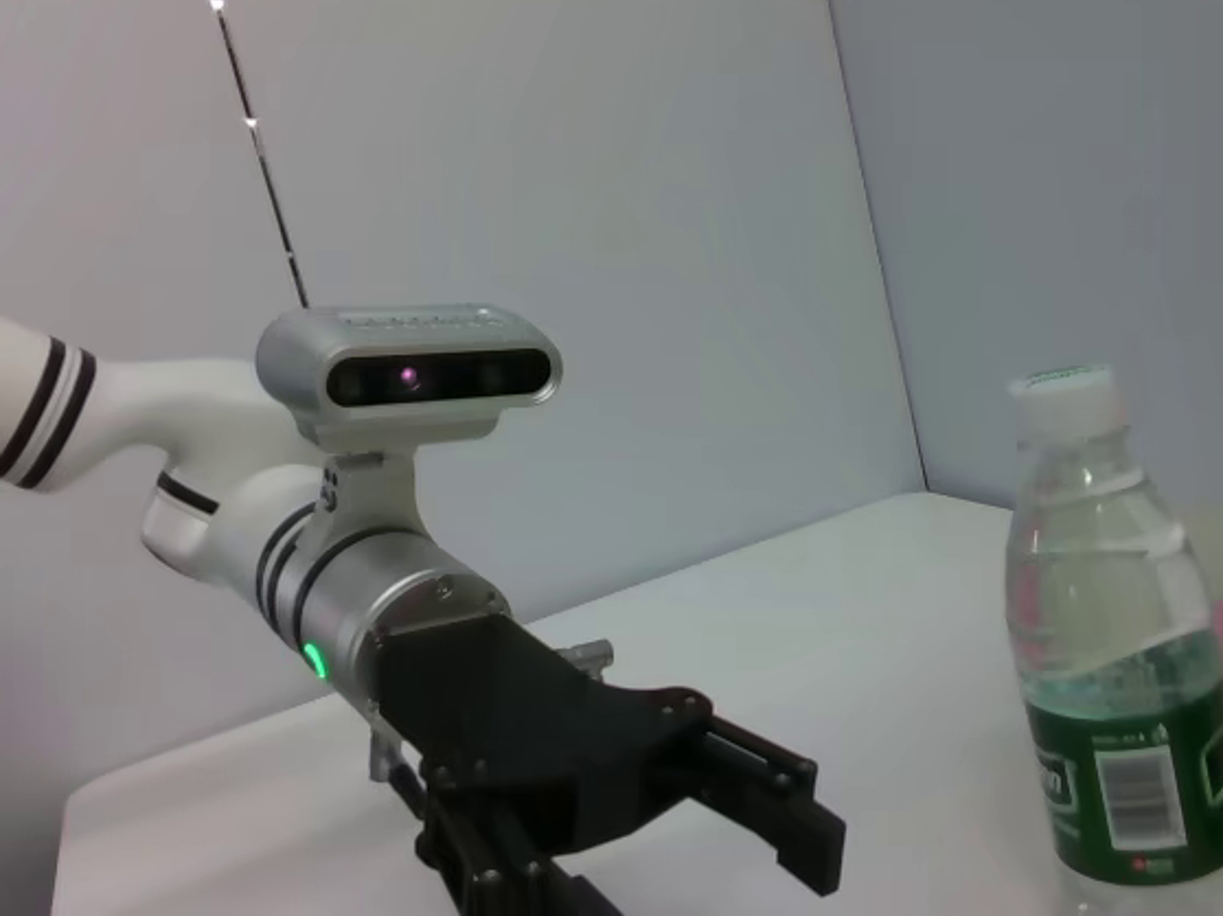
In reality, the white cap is 2.8 cm wide.
